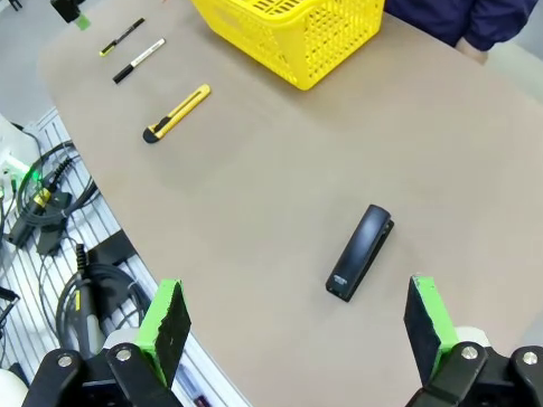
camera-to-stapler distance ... 46 cm
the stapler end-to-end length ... 12 cm
